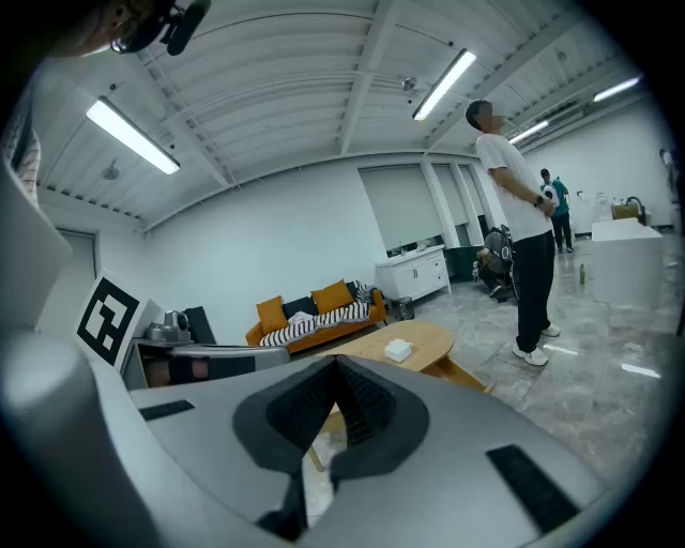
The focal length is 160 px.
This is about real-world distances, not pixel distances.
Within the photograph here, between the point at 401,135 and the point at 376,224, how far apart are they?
1806 mm

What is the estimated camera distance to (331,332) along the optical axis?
1781 mm

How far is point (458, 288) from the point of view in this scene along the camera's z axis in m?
2.324

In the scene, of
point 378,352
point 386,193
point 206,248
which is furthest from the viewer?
point 386,193

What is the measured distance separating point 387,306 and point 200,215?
344.7cm

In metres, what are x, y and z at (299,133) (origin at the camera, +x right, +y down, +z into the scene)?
(-0.547, -1.981, 1.742)

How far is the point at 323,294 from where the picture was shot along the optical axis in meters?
2.236

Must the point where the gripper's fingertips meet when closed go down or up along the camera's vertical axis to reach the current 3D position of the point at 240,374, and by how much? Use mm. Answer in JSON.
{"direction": "down", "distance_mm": 26}

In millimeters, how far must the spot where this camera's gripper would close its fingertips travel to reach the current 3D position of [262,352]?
67

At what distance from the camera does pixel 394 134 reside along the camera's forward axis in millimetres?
2222

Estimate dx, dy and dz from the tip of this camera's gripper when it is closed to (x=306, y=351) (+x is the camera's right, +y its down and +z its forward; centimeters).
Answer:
(-40.0, 86.6, 179.5)

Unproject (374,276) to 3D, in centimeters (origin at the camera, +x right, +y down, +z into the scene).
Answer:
(55.9, -2.1, 256.0)

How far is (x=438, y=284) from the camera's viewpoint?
88.83 inches

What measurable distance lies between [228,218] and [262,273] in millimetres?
1042

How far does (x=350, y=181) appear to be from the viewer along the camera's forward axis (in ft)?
8.140

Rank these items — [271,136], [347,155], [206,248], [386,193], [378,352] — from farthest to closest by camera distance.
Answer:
[386,193] > [347,155] > [206,248] > [271,136] > [378,352]

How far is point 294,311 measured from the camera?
2236 mm

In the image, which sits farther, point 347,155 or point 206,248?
point 347,155

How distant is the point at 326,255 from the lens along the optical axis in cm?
242.5

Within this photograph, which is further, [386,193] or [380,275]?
[386,193]

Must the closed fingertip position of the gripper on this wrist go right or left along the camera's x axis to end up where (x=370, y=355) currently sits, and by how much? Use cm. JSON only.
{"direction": "right", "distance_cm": 17.4}

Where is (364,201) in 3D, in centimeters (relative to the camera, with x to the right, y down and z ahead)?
(41.9, -127.1, 252.9)

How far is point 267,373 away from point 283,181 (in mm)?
2845

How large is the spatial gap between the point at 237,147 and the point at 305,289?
222.0 cm

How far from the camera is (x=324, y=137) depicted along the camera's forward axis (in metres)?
1.963

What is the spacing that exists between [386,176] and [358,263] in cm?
189.2
